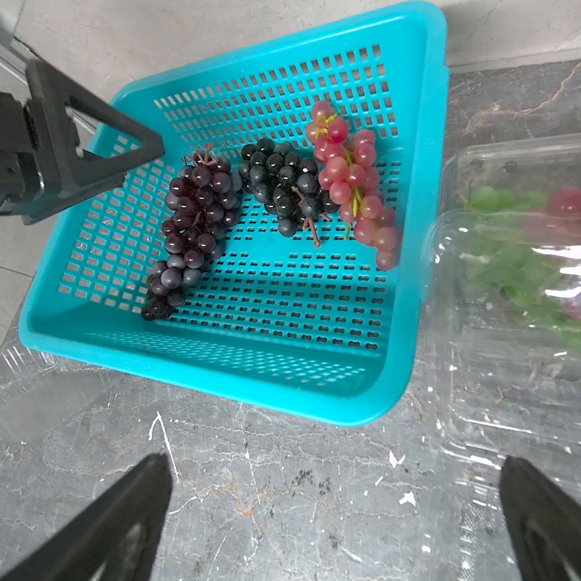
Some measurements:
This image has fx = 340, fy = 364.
(1) Say whether the teal basket at (x=295, y=328) is less than 40 centimetres from the pincer tips.
Solution: yes
